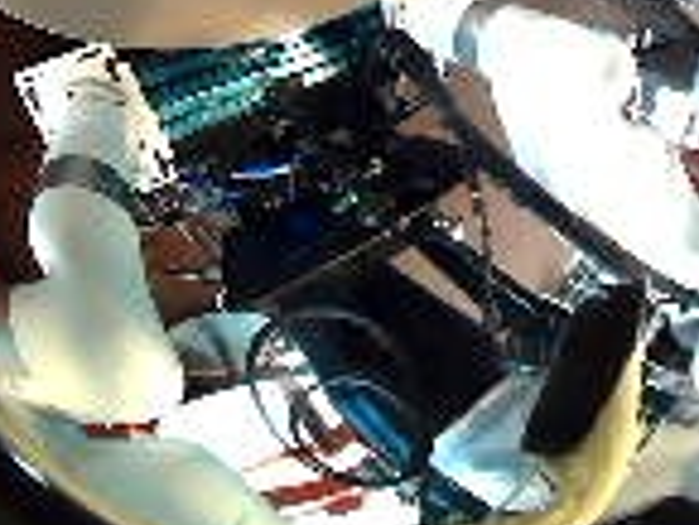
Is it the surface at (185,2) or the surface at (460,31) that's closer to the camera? The surface at (185,2)
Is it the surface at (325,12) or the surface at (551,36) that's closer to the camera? The surface at (551,36)
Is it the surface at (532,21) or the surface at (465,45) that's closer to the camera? The surface at (532,21)
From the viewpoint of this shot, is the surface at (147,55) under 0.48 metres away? Yep
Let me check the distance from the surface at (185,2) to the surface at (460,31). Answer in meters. About 0.287 metres
